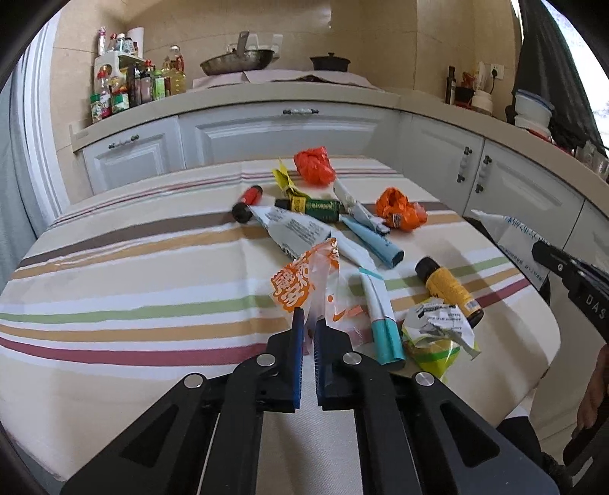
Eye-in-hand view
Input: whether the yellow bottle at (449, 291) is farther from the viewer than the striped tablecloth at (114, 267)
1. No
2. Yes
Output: 1.
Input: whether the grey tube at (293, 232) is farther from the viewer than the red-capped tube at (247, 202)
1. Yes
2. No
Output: 2.
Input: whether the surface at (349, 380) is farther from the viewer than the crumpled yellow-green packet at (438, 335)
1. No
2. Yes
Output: 1.
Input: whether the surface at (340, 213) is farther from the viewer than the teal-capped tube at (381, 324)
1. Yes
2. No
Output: 1.
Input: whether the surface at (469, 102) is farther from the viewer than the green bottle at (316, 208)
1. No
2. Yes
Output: 2.
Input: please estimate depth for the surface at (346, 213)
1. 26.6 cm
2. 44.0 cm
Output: 1.
